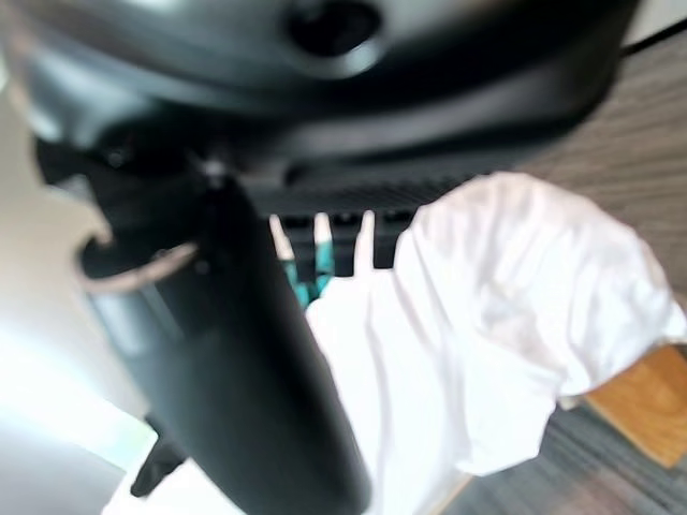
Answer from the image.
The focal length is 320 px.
Prompt: Looking at this photo, is the surface at 392,367 or the surface at 436,99 farther from where the picture was taken?
(1) the surface at 436,99 (2) the surface at 392,367
Response: (2) the surface at 392,367

Prompt: So how far away from us is the surface at 464,231 in this picture?
(1) 0.130 metres (2) 0.628 metres (3) 0.372 metres (4) 0.220 metres
Response: (3) 0.372 metres

Prompt: How far off is the surface at 249,474 from whoever took this picture?
(1) 0.066 metres (2) 0.111 metres (3) 0.185 metres
Response: (1) 0.066 metres

Prompt: Please report the distance between the lens and the surface at 199,48.
(1) 0.040 metres (2) 0.021 metres
Response: (1) 0.040 metres

Prompt: Check whether the distance from the camera to the surface at 265,172 exceeds 0.1 metres.
(1) Yes (2) No
Response: (2) No

Prompt: The surface at 498,260: more than 0.3 metres from the lens or not?
(1) Yes (2) No
Response: (1) Yes

Prompt: Checking: how far is the surface at 498,260 from the surface at 249,474?
(1) 0.225 metres (2) 0.356 metres
Response: (2) 0.356 metres

